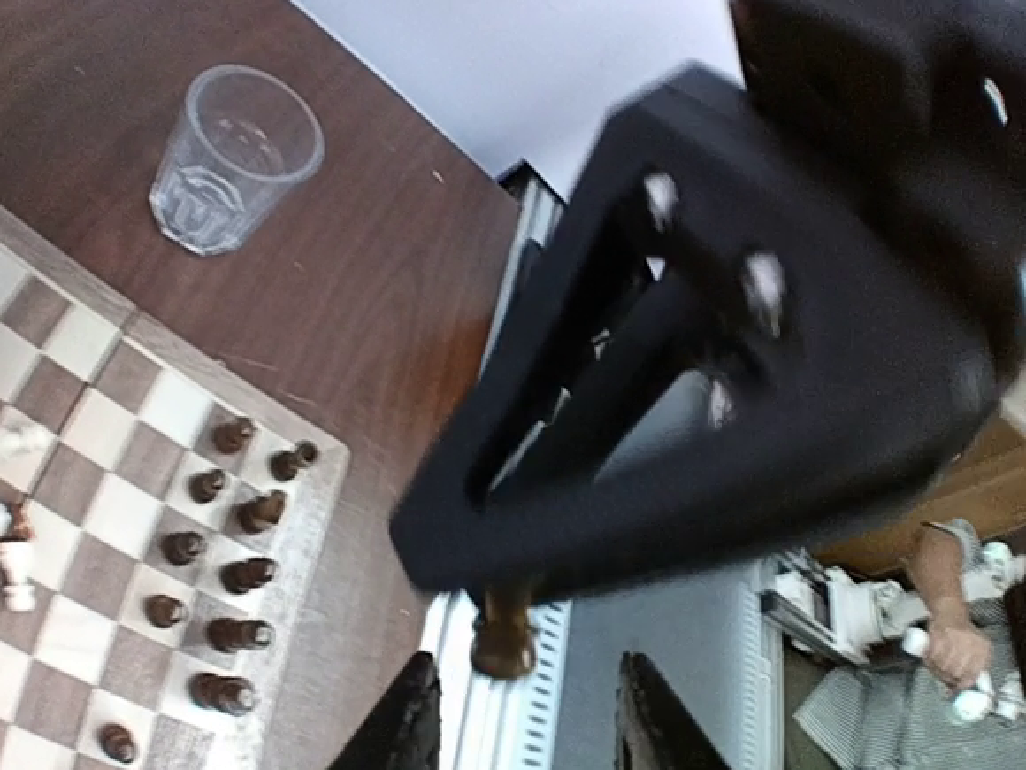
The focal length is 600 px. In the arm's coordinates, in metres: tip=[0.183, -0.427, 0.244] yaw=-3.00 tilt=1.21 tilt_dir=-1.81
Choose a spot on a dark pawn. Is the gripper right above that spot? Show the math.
Dark pawn: pixel (229, 694)
Spot straight below the gripper: (232, 686)
Offset right in the picture ≈ -0.002 m
Offset up in the picture ≈ -0.004 m
Picture right, in the arm's axes = (cos(yaw), sin(yaw)) = (cos(-3.00), sin(-3.00)) = (-0.990, -0.141)
Picture up, in the arm's axes = (-sin(yaw), cos(yaw)) = (0.141, -0.990)
Move = offset right × picture right + offset up × picture up = -0.002 × (-0.990, -0.141) + (-0.004) × (0.141, -0.990) = (0.001, 0.004) m
Target = tip + move = (0.183, -0.427) + (0.001, 0.004) = (0.184, -0.423) m
Length of the move = √(0.001² + 0.004²) = 0.004 m
Lined up (within 0.02 m)? 0.004 < 0.02, so yes
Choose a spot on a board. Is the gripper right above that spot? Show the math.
Board: pixel (68, 358)
Spot straight below the gripper: (232, 686)
Offset right in the picture ≈ -0.107 m
Offset up in the picture ≈ 0.122 m
Picture right, in the arm's axes = (cos(yaw), sin(yaw)) = (cos(-3.00), sin(-3.00)) = (-0.990, -0.141)
Picture up, in the arm's axes = (-sin(yaw), cos(yaw)) = (0.141, -0.990)
Move = offset right × picture right + offset up × picture up = -0.107 × (-0.990, -0.141) + 0.122 × (0.141, -0.990) = (0.123, -0.106) m
Target = tip + move = (0.183, -0.427) + (0.123, -0.106) = (0.306, -0.533) m
Length of the move = √(0.123² + (-0.106)²) = 0.162 m
Lined up (within 0.02 m)? 0.162 ≥ 0.02, so no
